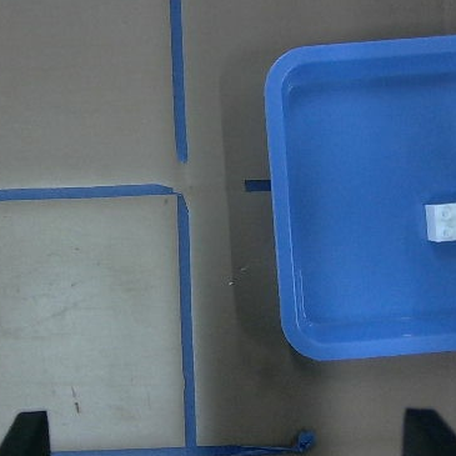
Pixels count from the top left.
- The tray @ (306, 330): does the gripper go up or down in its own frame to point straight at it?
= down
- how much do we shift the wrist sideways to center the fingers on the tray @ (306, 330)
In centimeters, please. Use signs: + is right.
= 9.0
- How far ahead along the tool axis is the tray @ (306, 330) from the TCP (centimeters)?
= 33.3
